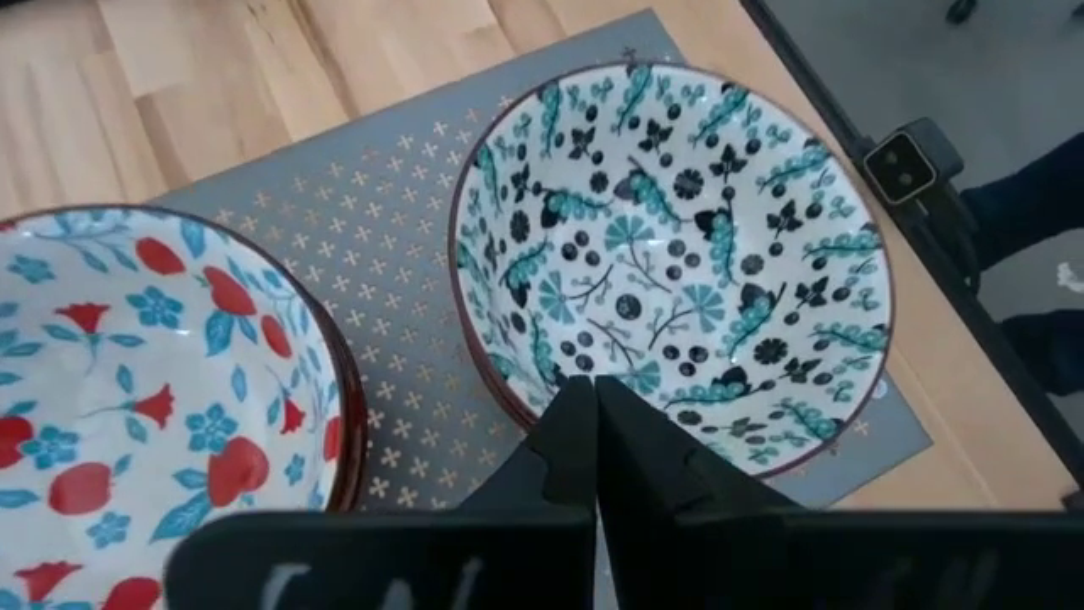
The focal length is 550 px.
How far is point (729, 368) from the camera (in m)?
0.174
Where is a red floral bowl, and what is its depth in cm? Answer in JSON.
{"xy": [138, 390], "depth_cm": 16.7}
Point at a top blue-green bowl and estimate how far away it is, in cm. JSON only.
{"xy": [678, 239], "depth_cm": 19.1}
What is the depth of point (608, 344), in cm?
18.1
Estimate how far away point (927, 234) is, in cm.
40.0
